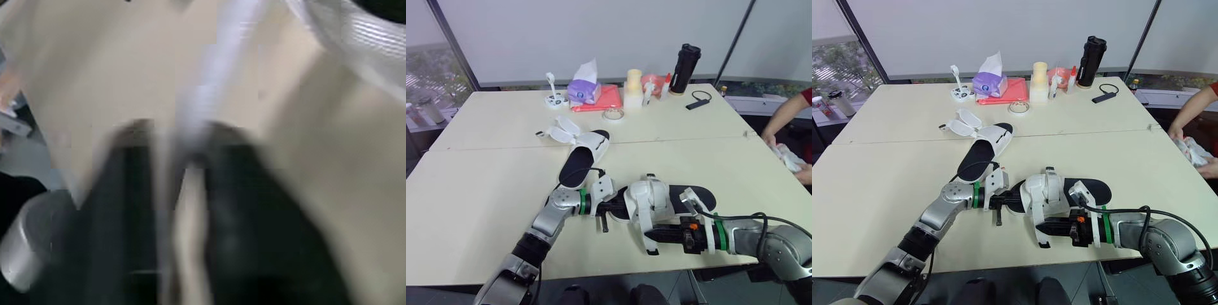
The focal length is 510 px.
### What's the distance to pixel (403,253) from the camera position? Round it.
12 cm

### I want to know how far pixel (258,103) is from the camera. Round it.
16 cm

### What depth would a depth sensor at the camera report for pixel (277,47)? Round it.
16 cm

